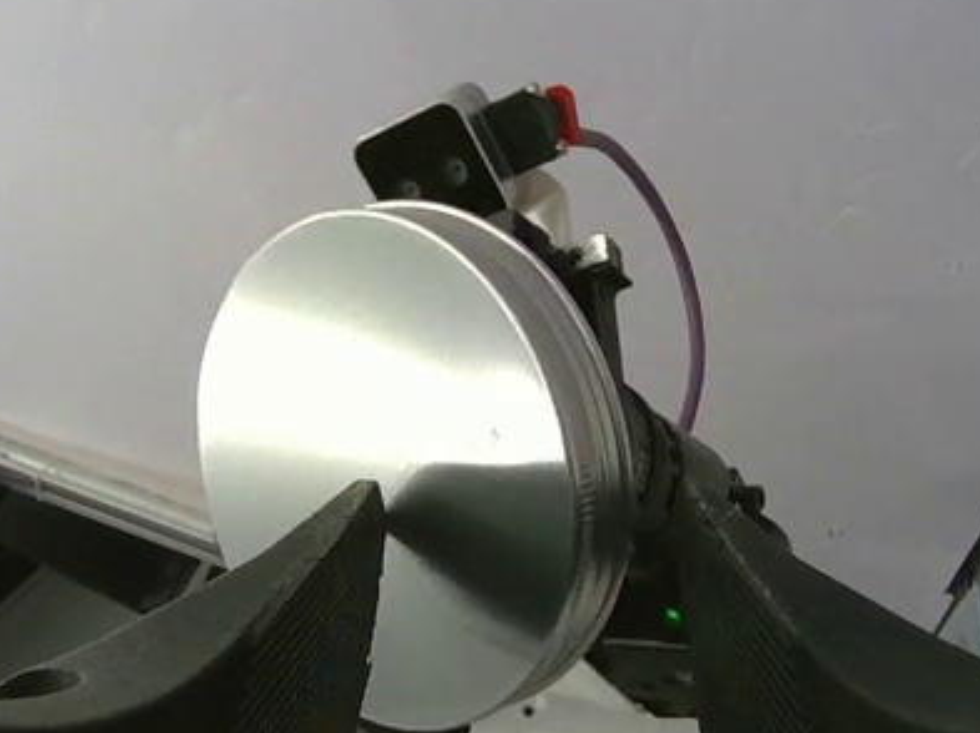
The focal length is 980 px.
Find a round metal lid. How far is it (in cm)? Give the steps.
Position in the image: (395, 342)
Opposite edges: (251, 262), (589, 643)
Size in pixels = √((589 - 251)² + (643 - 262)²) = 509 px
Physical size ≈ 8.0 cm
Distance = focal length × physical size / size in pixels = 980 × 8.0 / 509 = 15.4 cm
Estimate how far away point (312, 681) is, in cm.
10.3
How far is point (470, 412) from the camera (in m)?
0.138
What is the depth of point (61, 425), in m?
0.985
